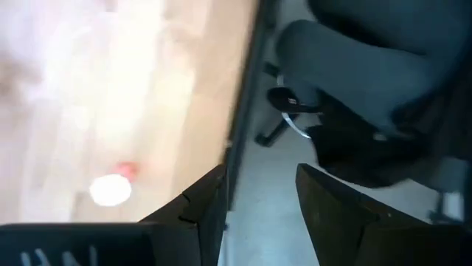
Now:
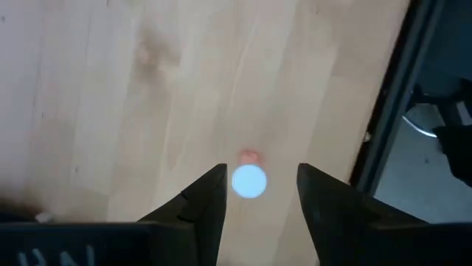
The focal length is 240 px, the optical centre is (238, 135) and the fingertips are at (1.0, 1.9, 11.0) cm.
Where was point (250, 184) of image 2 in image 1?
[112, 194]
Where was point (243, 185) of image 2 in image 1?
[103, 195]
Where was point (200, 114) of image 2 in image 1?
[66, 131]
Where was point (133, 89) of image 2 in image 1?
out of view
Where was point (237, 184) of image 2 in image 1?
[96, 194]
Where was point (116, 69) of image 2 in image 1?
out of view
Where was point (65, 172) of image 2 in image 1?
out of view
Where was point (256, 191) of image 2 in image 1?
[118, 200]
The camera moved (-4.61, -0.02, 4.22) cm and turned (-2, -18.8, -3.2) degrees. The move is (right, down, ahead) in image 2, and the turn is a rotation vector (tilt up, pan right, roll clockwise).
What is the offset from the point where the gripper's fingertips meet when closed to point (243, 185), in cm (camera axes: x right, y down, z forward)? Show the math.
In image 1: (103, 195)
Lens distortion: small
Without the rotation = (103, 195) rotated by (2, 18.8, 3.2) degrees = (191, 175)
Parallax in x = 191 − 243 = -52 px
Pixels from centre = 191 − 238 = -47 px
Depth = (focal length × move right − pixels from centre × move ahead) ÷ parallax = (240 × (-4.61) − (-47) × 4.22) ÷ (-52) = (-1106.4 − (-198.34)) ÷ (-52) = -908.06 ÷ (-52) = 17.5 cm
Right of the camera = (x − centre x) × depth ÷ focal length = (243 − 238) × 17.5 ÷ 240 = 0.4 cm
Down from the camera = (y − centre y) × depth ÷ focal length = (185 − 135) × 17.5 ÷ 240 = 3.6 cm
Offset = (right, down, depth) − fingertips = (0.4, 3.6, 17.5) − (1.0, 1.9, 11.0) = (-0.6, 1.7, 6.5) cm
Between the fingers? no
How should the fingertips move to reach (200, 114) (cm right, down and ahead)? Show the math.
In image 1: (66, 131)
Lens distortion: small
Without the rotation = (66, 131) rotated by (2, 18.8, 3.2) degrees = (166, 118)
Parallax in x = 166 − 200 = -34 px
Pixels from centre = 166 − 238 = -72 px
Depth = (focal length × move right − pixels from centre × move ahead) ÷ parallax = (240 × (-4.61) − (-72) × 4.22) ÷ (-34) = (-1106.4 − (-303.84)) ÷ (-34) = -802.56 ÷ (-34) = 23.6 cm
Right of the camera = (x − centre x) × depth ÷ focal length = (200 − 238) × 23.6 ÷ 240 = -3.7 cm
Down from the camera = (y − centre y) × depth ÷ focal length = (114 − 135) × 23.6 ÷ 240 = -2.1 cm
Offset = (right, down, depth) − fingertips = (-3.7, -2.1, 23.6) − (1.0, 1.9, 11.0) = (-4.7, -4.0, 12.6) cm
Between the fingers? no
